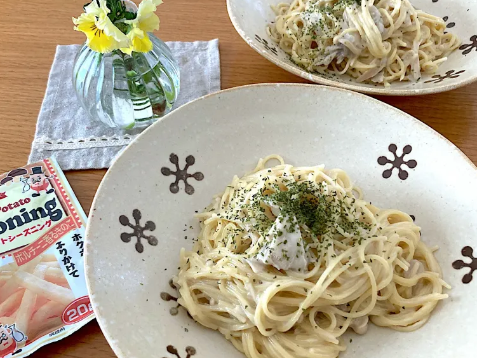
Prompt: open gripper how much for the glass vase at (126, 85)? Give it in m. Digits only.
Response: 0.078

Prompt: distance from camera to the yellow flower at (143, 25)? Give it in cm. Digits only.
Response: 40.9

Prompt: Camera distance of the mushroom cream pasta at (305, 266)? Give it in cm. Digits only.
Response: 37.9

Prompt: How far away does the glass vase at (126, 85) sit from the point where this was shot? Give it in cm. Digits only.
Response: 45.2

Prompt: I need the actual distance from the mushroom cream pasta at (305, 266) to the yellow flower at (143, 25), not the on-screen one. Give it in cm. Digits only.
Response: 18.9

